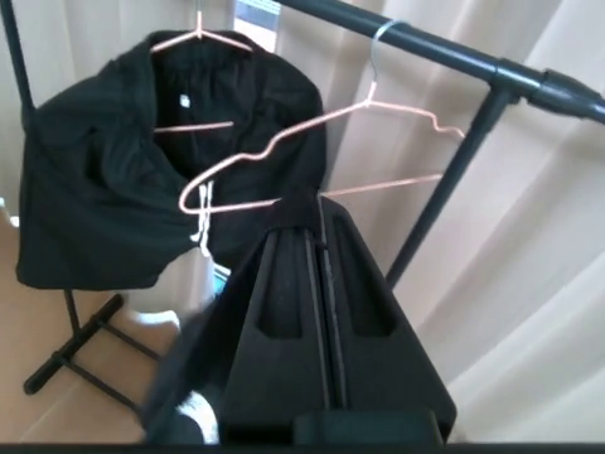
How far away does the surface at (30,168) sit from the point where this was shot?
52.9 cm

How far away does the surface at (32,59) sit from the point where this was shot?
101.7 cm

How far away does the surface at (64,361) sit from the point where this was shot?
123.5 cm

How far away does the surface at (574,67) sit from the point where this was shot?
55.6 cm

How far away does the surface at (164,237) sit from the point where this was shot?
68.3 cm

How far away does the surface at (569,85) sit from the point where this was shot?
38.3 cm

